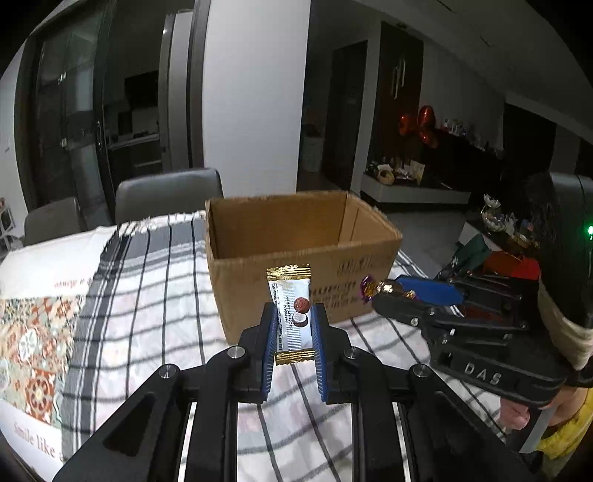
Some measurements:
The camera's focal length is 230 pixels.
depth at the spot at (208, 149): 4 ft
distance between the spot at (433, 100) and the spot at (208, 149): 9 ft
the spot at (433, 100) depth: 7 ft
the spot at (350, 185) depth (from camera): 9 ft
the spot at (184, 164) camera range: 4 ft
